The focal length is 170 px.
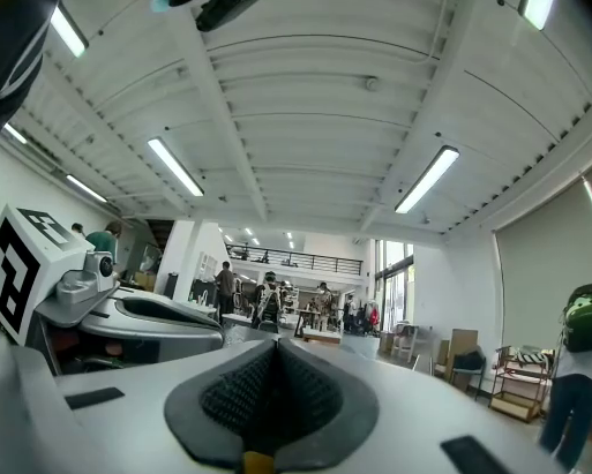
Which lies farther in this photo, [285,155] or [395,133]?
[285,155]

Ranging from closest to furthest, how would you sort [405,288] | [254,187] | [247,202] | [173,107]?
[173,107] < [254,187] < [247,202] < [405,288]

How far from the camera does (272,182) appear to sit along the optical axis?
2787 millimetres

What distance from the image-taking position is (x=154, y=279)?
3431 mm

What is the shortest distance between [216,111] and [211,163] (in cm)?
107.4

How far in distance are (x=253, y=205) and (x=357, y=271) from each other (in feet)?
12.260

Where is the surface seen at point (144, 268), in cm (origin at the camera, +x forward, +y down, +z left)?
(369.5, 78.0, 409.2)

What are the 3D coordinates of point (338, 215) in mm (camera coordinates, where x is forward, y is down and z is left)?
(3434, -434, -841)

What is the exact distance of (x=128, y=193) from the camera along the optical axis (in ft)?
10.709

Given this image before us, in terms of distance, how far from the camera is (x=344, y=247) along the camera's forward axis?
546.7 cm

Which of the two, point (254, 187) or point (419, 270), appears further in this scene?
point (419, 270)

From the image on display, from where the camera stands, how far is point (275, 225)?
3.604m

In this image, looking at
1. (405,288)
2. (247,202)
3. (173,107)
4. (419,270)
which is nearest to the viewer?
(173,107)

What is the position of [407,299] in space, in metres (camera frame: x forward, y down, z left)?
(4.517, 1.737, -3.297)

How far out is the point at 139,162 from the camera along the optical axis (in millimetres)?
2285

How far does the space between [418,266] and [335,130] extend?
404.7 cm

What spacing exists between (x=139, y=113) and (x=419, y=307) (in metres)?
6.406

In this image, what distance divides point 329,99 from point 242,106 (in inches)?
34.96

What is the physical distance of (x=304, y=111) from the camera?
1.627m

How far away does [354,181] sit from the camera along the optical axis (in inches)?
98.82

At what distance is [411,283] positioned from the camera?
4563mm

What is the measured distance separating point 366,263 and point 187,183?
17.207 ft

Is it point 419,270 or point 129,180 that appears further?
point 419,270
